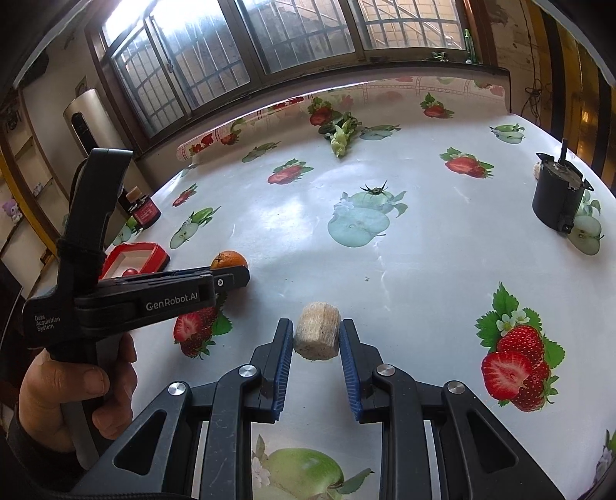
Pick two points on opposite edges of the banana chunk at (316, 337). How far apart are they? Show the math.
True size ≈ 3.3 cm
Endpoints: (315, 360), (318, 302)
Size in pixels = √((318 − 315)² + (360 − 302)²) = 58 px
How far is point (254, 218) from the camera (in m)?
0.291
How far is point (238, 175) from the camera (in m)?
0.422
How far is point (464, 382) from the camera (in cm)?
11.0
